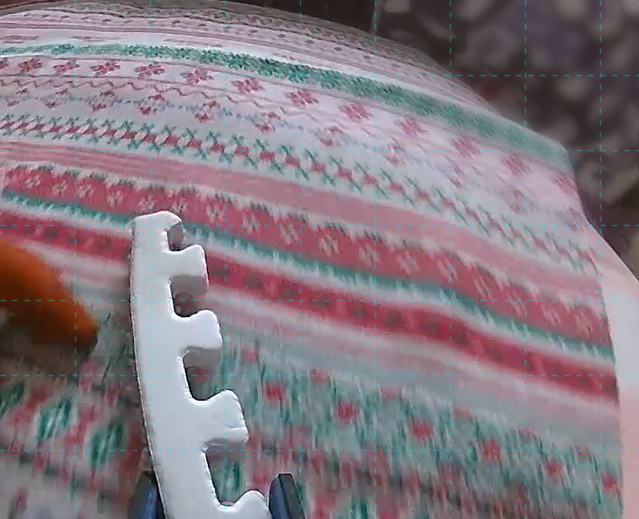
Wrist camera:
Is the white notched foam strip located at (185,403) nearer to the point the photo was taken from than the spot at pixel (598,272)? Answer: yes
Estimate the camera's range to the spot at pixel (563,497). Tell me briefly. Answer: 5.0 inches, roughly.
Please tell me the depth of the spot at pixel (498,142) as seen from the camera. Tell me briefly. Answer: 10.1 inches.
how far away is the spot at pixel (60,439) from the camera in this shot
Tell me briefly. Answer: 4.8 inches, roughly.
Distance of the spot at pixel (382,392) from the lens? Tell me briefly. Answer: Maybe 5.7 inches.
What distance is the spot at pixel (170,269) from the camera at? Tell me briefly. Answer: 5.9 inches, roughly.
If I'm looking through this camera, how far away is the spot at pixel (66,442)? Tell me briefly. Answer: Roughly 4.8 inches.
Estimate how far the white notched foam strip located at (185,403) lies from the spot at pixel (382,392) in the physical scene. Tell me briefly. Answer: Around 2.3 inches, point to point.
